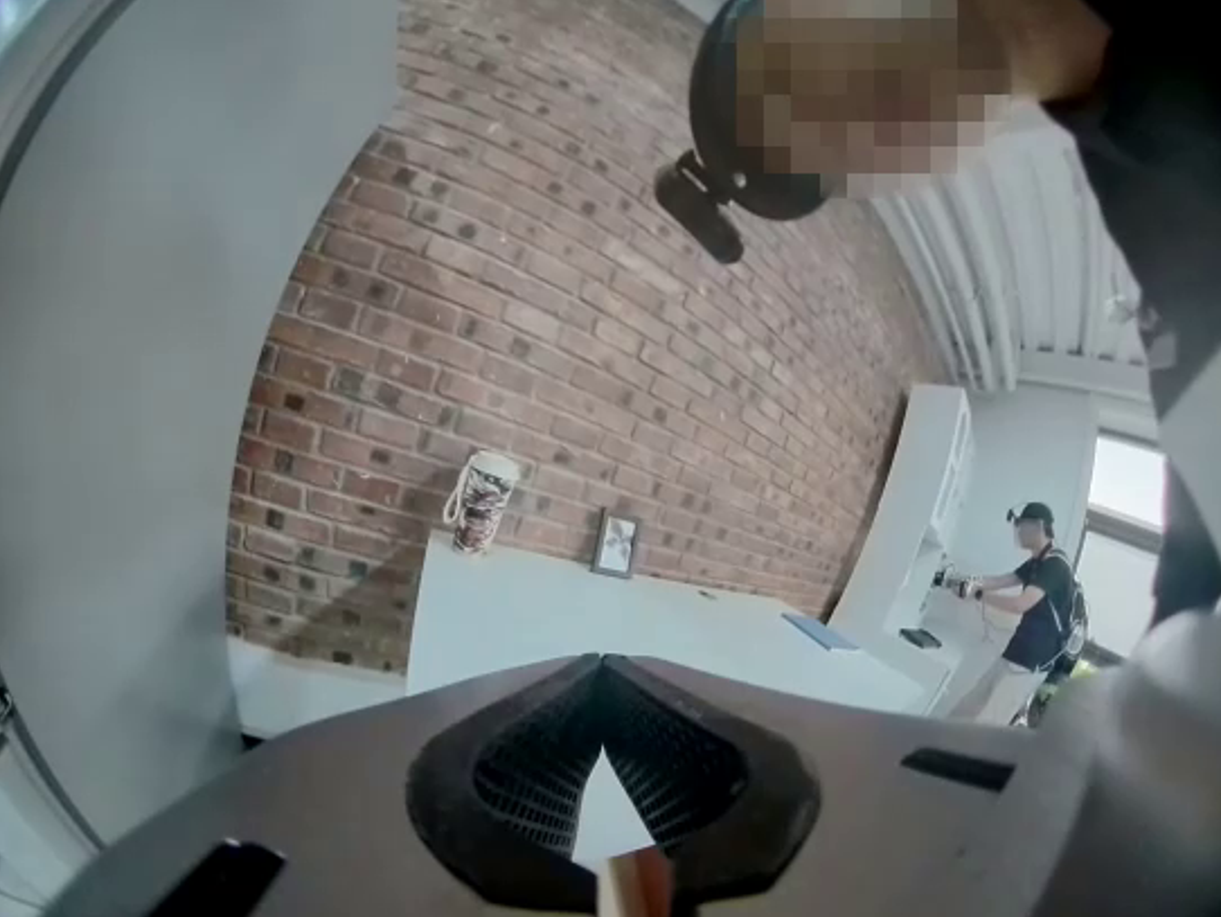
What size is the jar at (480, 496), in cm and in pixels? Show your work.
Physical size ~ 17.8 cm
Edges: (459, 547), (498, 454)
Size in pixels = sqrt((498 - 459)**2 + (547 - 454)**2) = 101 px
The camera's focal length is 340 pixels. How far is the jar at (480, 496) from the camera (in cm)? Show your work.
Depth = focal length * physical size / size in pixels = 340 * 17.8 / 101 = 59.9 cm
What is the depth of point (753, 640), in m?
0.665
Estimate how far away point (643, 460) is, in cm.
79.8
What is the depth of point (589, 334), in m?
0.670
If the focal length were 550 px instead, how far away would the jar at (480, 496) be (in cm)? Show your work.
Depth = focal length * physical size / size in pixels = 550 * 17.8 / 101 = 96.9 cm
